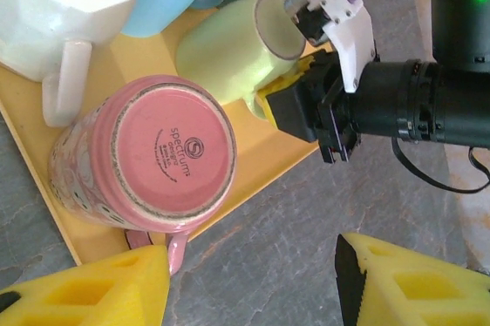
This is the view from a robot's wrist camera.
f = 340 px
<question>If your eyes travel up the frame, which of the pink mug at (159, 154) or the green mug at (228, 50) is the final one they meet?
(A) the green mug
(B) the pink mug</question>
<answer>(A) the green mug</answer>
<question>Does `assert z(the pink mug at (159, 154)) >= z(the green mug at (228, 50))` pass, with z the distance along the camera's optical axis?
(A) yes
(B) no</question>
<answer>(B) no</answer>
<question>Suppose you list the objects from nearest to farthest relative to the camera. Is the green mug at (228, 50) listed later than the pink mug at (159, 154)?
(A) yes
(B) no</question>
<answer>(A) yes</answer>
